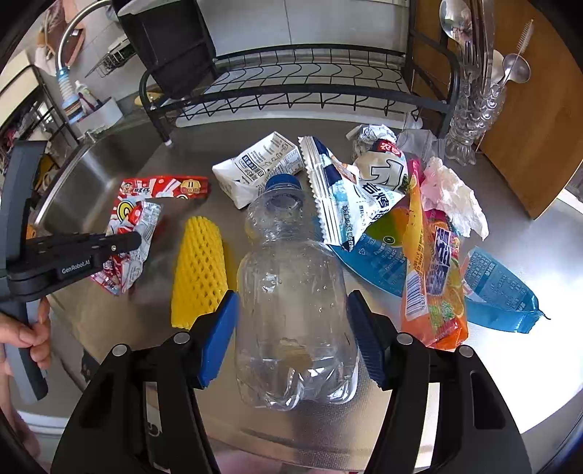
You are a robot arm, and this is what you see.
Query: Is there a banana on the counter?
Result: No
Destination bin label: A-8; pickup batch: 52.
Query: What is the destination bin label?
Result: A-8
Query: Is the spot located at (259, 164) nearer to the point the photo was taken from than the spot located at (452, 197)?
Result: No.
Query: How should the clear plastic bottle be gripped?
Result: Gently, so it isn't crushed
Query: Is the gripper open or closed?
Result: Open
